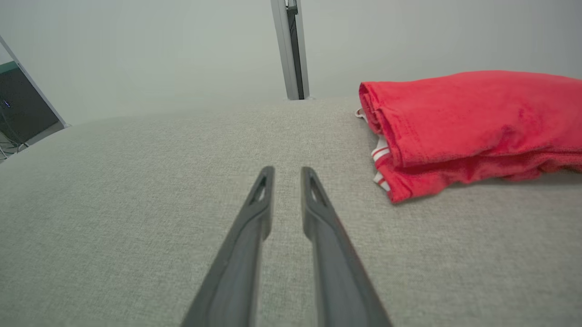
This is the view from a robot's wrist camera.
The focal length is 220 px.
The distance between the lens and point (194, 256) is 167 mm.
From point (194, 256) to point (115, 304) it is 60 mm.
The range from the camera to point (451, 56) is 568 mm.
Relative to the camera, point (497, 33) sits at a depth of 518 mm.
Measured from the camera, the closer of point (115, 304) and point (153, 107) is point (115, 304).
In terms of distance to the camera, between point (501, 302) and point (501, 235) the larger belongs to point (501, 235).
